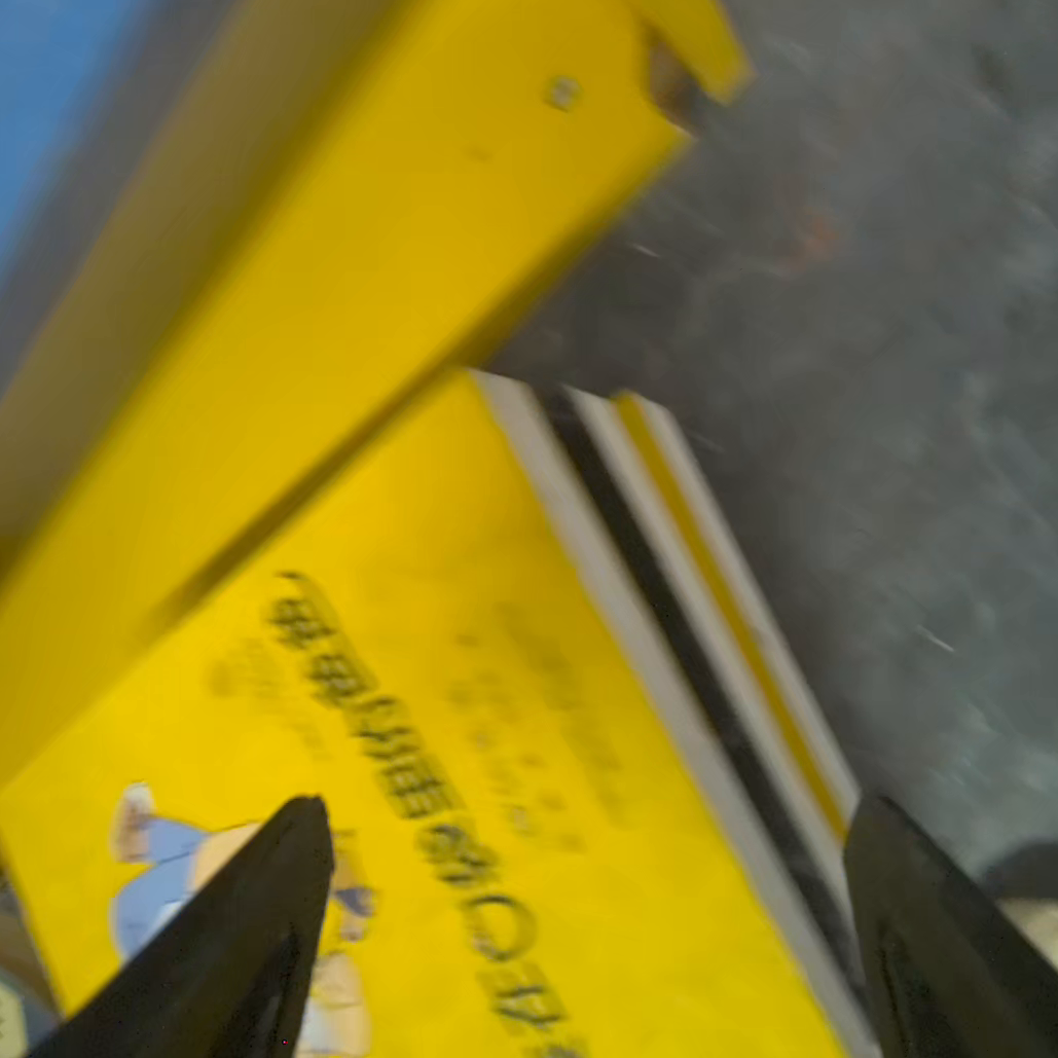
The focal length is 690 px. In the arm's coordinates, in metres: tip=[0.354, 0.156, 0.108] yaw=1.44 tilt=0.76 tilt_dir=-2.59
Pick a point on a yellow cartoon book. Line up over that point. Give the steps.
Yellow cartoon book: pixel (428, 669)
Where the gripper would land: (685, 753)
Gap right in the image ≈ -0.057 m
Gap up in the image ≈ 0.010 m
Image right, in the arm's axes = (cos(yaw), sin(yaw)) = (cos(1.44), sin(1.44)) = (0.130, 0.991)
Image up, in the arm's axes = (-sin(yaw), cos(yaw)) = (-0.991, 0.130)
Move = gap right · image right + gap up · image up = -0.057 · (0.130, 0.991) + 0.010 · (-0.991, 0.130) = (-0.017, -0.055) m
Goal = tip + move = (0.354, 0.156) + (-0.017, -0.055) = (0.337, 0.101) m
Length of the move = √((-0.017)² + (-0.055)²) = 0.058 m
Lined up before moving (within 0.02 m)? 0.058 ≥ 0.02, so no
